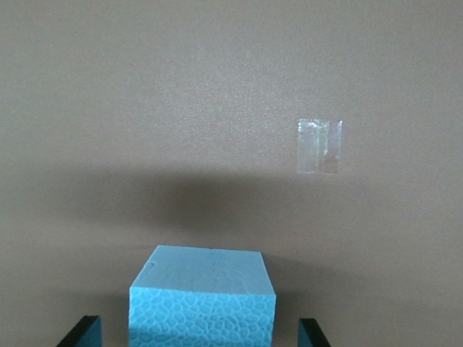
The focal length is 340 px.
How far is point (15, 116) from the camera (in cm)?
18.9
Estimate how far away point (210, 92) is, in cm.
18.6
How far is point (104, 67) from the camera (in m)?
0.185
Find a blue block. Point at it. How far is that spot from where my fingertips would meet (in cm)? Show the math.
Where the fingertips would meet: pixel (200, 324), depth ≈ 16.4 cm
Blue block: pixel (202, 310), depth ≈ 14.1 cm
Ahead = object depth - fingertip depth = 14.1 - 16.4 = -2.3 cm
Right of the fingertips ≈ 0.2 cm
Down from the fingertips ≈ -1.5 cm
Straight-line distance = √(ahead² + right² + down²) = √((-2.3)² + 0.2² + (-1.5)²) = 2.8 cm
